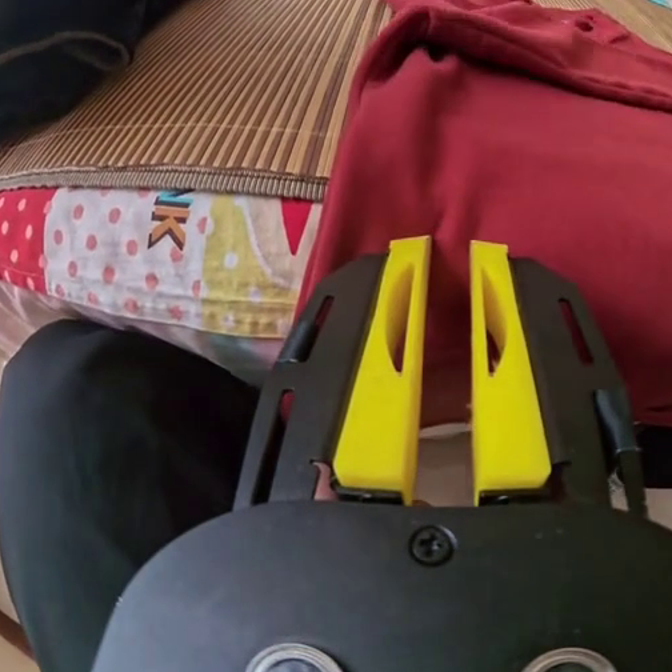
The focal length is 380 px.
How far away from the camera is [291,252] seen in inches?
7.49

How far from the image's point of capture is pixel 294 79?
0.237 meters

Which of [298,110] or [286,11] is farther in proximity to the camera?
[286,11]

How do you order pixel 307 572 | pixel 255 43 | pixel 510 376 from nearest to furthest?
1. pixel 307 572
2. pixel 510 376
3. pixel 255 43

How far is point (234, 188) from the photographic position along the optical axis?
0.627 feet

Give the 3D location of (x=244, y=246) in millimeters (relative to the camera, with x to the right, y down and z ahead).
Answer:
(-48, -44, 193)

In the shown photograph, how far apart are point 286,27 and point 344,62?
9.3 cm

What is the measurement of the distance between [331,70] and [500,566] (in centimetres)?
30.6

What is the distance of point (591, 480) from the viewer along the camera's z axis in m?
0.056

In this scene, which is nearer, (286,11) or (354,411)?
(354,411)

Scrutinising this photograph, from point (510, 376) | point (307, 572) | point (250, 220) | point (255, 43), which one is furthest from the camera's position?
point (255, 43)

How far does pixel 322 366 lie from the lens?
89 mm

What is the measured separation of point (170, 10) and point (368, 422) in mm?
496

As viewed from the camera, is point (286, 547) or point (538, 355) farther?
point (538, 355)

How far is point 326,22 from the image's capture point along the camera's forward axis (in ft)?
0.925

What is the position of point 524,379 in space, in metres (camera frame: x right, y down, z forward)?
(0.039, 0.011, 0.074)

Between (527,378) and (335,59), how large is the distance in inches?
11.49

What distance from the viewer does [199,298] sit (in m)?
0.201

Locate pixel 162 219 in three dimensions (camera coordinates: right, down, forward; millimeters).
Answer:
(-99, -58, 196)

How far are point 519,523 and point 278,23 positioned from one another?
0.406 meters

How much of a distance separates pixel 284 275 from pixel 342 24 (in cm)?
27.1

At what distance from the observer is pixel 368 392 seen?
0.081 m

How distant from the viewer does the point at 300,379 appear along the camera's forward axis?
8.7 cm
